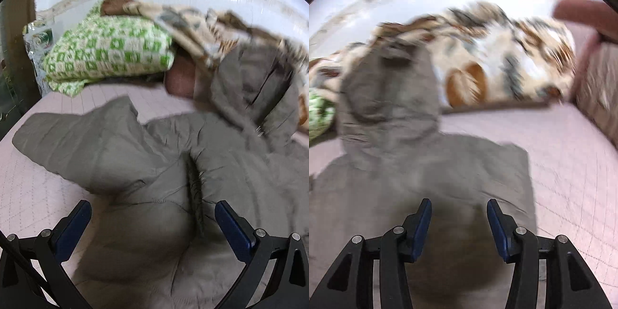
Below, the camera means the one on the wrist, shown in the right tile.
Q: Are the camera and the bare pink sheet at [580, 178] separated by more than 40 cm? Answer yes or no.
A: No
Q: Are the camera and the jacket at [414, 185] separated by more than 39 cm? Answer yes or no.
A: No
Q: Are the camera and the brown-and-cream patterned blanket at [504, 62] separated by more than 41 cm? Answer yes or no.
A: No
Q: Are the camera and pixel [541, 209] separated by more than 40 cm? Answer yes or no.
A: No
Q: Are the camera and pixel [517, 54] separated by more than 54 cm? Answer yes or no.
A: No
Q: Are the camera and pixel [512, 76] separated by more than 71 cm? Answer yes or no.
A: No
